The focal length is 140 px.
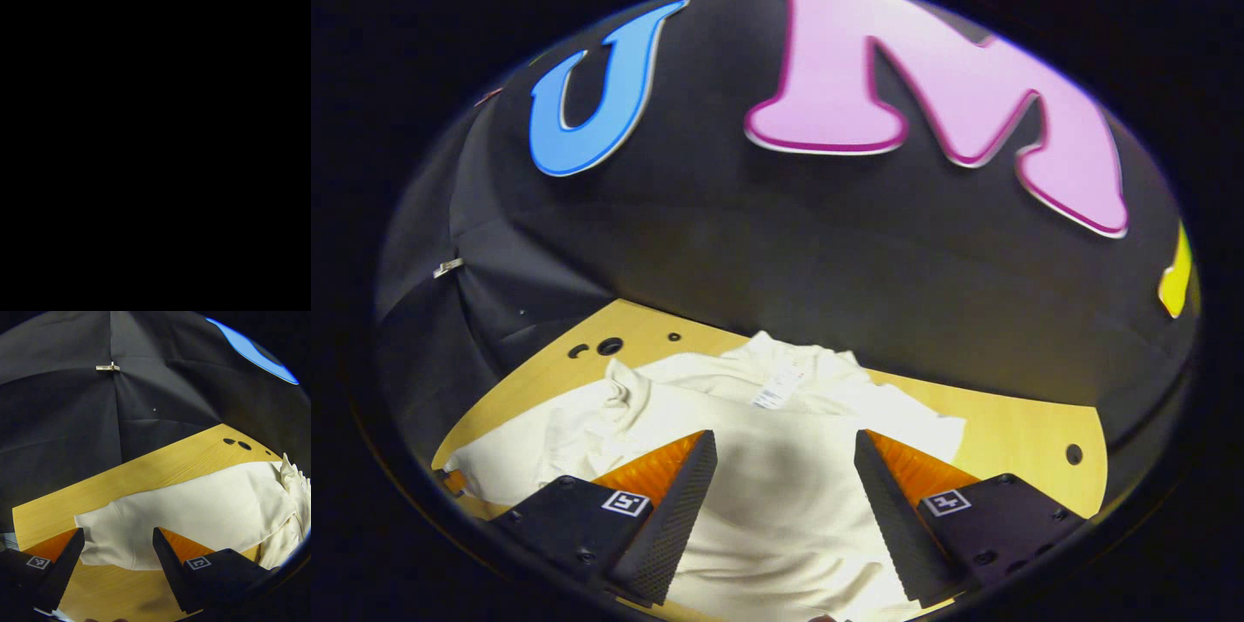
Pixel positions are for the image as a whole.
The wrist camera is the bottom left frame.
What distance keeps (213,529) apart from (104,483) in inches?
7.47

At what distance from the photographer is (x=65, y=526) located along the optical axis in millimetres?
140

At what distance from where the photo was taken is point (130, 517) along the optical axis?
6.65 inches

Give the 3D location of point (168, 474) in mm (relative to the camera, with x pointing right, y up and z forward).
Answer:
(24, -17, 250)

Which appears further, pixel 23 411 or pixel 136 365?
pixel 136 365

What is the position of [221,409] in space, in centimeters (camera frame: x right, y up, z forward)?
(28.5, 25.2, 47.6)

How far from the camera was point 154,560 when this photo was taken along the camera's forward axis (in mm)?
129

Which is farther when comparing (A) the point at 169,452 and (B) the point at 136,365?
(B) the point at 136,365

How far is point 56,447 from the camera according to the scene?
17.80 inches

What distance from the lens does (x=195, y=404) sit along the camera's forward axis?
515 mm

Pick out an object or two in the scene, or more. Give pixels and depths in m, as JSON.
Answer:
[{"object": "wooden worktop", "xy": [103, 488], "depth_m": 0.204}, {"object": "cream garment", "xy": [198, 518], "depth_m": 0.182}]

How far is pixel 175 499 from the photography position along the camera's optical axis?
0.667ft

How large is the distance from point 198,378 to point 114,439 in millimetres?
473

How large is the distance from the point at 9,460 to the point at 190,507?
0.69 metres

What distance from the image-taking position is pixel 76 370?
1.113 ft

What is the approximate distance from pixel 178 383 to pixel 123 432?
347mm

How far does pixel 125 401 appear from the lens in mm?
509

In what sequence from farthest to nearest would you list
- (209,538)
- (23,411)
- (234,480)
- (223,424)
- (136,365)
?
(223,424) > (136,365) > (23,411) > (234,480) > (209,538)
